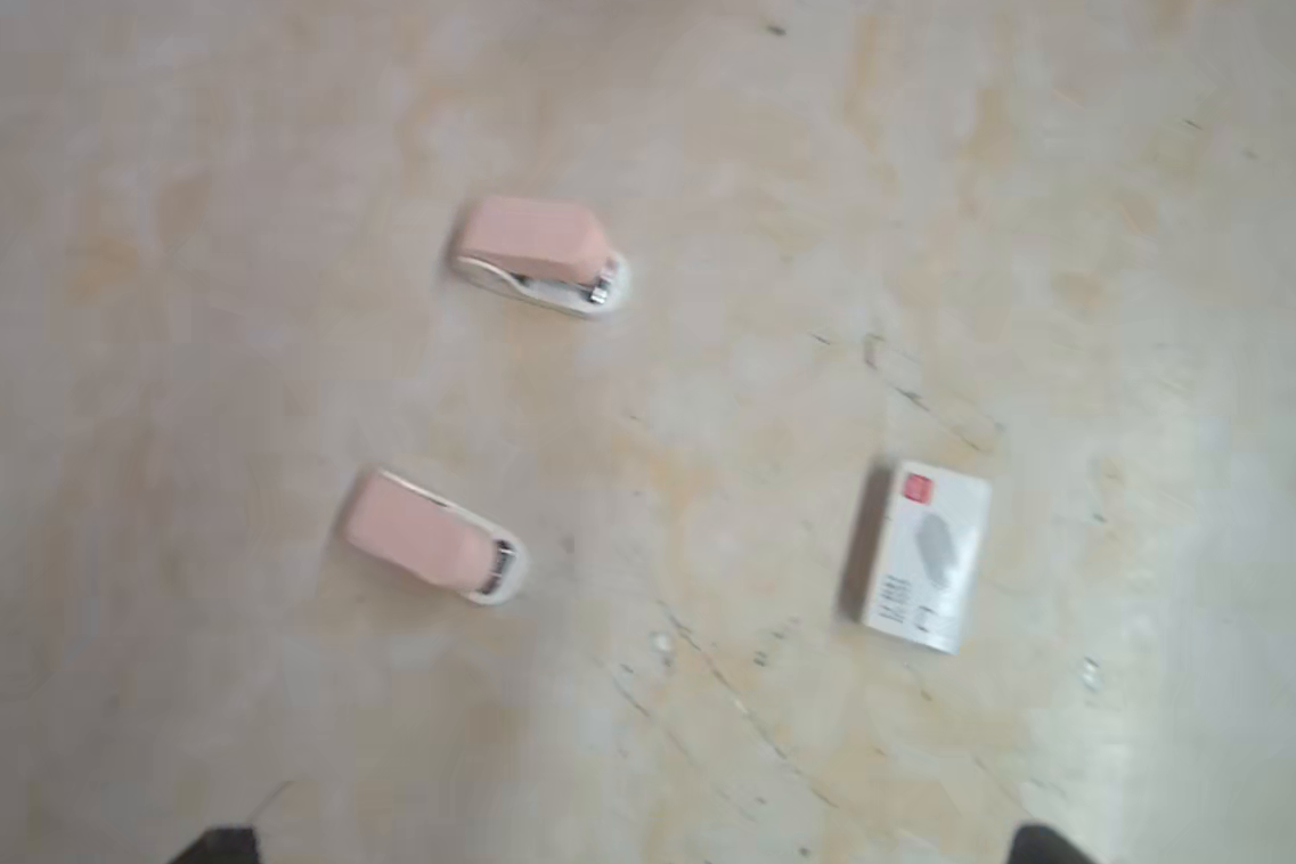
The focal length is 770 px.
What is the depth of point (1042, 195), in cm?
28.8
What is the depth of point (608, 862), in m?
0.267
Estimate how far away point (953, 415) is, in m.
0.278
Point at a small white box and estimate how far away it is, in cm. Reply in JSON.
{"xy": [942, 503], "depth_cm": 26.1}
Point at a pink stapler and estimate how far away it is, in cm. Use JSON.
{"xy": [531, 251], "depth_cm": 29.0}
